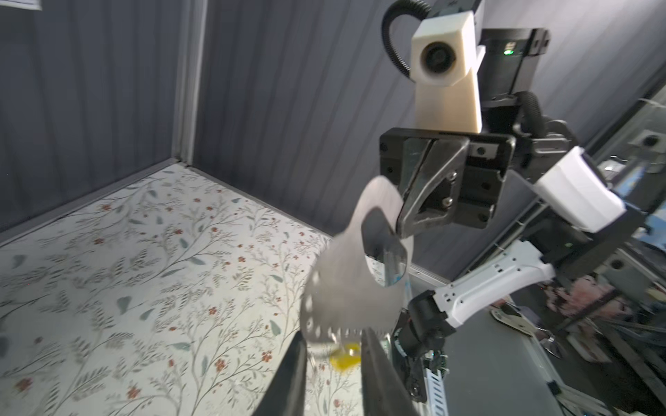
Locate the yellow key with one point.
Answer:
(348, 356)

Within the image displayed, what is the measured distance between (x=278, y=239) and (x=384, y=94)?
45.2 centimetres

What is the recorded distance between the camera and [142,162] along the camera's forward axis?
63.4 centimetres

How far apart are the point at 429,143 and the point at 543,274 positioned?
0.38m

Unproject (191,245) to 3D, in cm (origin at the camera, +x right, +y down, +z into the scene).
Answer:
(-31.2, 7.9, 51.6)

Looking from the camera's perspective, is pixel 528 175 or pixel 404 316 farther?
pixel 404 316

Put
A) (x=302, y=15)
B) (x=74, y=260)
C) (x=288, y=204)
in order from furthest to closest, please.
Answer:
(x=288, y=204) → (x=302, y=15) → (x=74, y=260)

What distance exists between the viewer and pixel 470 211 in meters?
0.19

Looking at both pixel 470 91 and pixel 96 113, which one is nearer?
pixel 470 91

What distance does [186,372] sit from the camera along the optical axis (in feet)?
1.15

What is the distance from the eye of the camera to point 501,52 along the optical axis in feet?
0.67

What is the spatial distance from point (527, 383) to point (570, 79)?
0.72 meters

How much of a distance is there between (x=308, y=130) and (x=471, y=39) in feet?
1.84

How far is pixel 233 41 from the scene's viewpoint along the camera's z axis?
0.60 metres

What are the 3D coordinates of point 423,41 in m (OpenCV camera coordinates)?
(0.055, -0.094, 0.141)

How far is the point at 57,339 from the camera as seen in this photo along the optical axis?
1.047ft

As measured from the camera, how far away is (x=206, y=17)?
58.2 centimetres

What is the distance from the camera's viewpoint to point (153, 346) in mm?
357
